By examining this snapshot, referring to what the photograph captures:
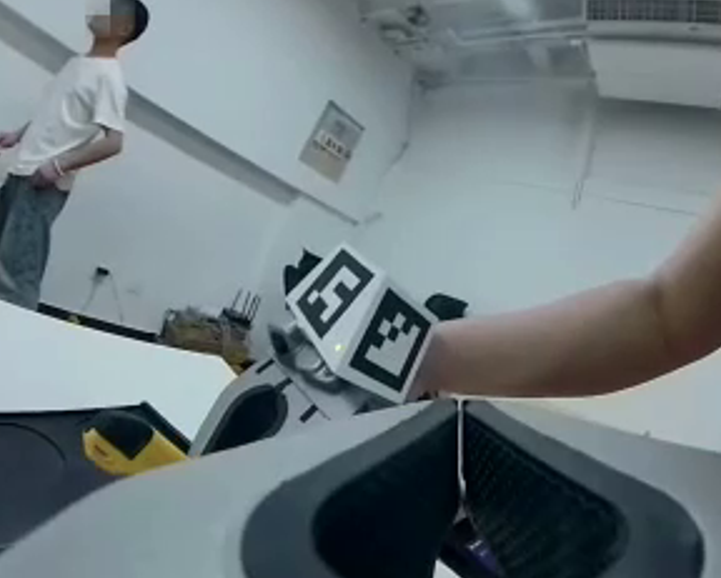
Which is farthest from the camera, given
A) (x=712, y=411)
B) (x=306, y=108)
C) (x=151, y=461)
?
(x=306, y=108)

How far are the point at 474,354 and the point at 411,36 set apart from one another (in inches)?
116.85

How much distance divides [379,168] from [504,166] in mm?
1086

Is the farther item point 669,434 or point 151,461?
point 669,434

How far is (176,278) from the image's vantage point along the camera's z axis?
2466 mm

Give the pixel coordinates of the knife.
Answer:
[126, 446]

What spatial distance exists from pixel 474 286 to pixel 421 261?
465mm

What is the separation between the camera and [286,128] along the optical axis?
2.456 m

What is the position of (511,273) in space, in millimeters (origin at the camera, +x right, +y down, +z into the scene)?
(944, -77, 2258)

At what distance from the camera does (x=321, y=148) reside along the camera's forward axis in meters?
2.678

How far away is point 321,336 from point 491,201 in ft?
8.144

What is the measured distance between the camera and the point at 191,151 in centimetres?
222.1

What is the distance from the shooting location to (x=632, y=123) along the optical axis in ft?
6.188

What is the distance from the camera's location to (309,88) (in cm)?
243.3

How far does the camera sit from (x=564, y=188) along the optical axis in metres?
2.129

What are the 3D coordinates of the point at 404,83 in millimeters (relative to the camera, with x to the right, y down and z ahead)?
(318, -1747, 2925)

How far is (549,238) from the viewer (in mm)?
2141

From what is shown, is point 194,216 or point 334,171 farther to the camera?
point 334,171
